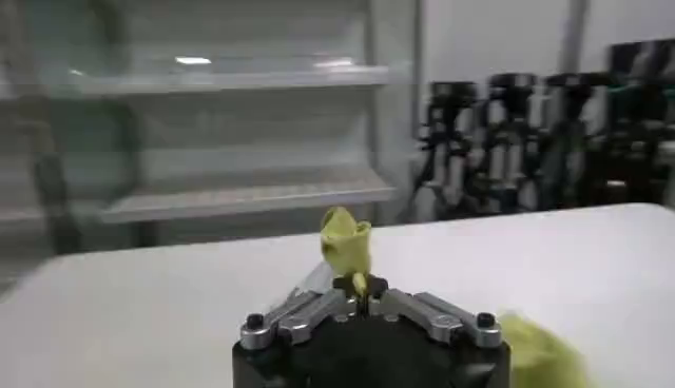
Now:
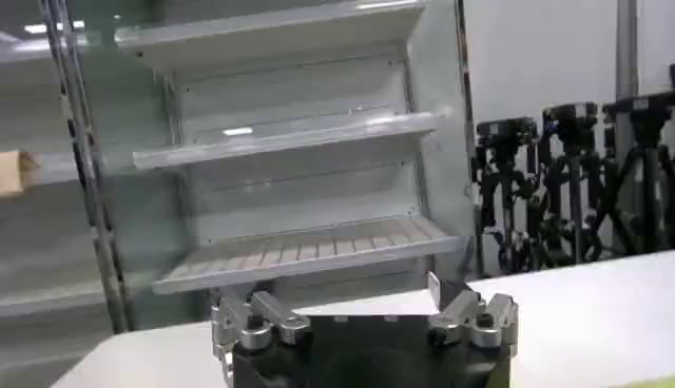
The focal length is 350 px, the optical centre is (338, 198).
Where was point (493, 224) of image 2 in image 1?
[431, 178]
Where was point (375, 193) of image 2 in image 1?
[328, 140]
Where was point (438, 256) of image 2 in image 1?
[380, 204]
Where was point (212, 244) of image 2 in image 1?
[160, 177]
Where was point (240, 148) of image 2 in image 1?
[195, 83]
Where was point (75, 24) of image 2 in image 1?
out of view
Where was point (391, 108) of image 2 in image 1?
[351, 57]
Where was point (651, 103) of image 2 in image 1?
[580, 81]
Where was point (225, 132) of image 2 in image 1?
[176, 59]
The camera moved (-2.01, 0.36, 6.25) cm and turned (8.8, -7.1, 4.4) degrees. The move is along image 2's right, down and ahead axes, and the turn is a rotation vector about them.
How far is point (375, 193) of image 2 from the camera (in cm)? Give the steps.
In image 1: (328, 140)
Lens distortion: small
Corrected for the turn = (328, 140) rotated by (-8.8, 7.1, -4.4) degrees = (369, 193)
Shift in x = 369 - 375 = -6 px, too small to triangulate
Depth by eye: about 139.2 cm
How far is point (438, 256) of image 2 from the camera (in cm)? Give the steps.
In image 1: (380, 204)
Lens distortion: small
Corrected for the turn = (380, 204) rotated by (-8.8, 7.1, -4.4) degrees = (428, 254)
Shift in x = 428 - 438 = -10 px
Pixels from centre = 428 - 338 = 90 px
Depth = (focal length * move right - pixels from centre * move ahead) / shift = (350 * (-2.01) - 90 * 6.25) / (-10) = (-703.5 - 562.5) / (-10) = -1266 / (-10) = 126.6 cm
